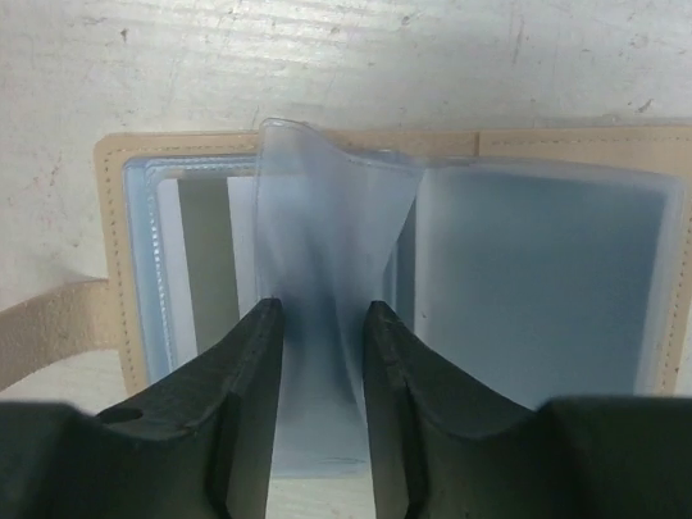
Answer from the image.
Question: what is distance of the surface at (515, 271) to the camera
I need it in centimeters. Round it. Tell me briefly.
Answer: Close to 15cm.

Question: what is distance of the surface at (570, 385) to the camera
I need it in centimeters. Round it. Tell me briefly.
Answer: Close to 16cm.

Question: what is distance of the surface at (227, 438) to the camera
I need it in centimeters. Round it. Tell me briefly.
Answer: Close to 7cm.

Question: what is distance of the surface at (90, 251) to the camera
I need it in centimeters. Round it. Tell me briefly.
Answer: Close to 16cm.

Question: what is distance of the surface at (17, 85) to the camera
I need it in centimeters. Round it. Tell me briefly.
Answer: Close to 14cm.

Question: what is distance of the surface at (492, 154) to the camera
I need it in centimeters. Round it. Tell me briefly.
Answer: Close to 14cm.

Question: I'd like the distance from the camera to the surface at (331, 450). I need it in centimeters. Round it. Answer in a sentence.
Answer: The surface at (331, 450) sits about 16cm away.

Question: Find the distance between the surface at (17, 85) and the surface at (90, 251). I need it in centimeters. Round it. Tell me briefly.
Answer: ~5cm

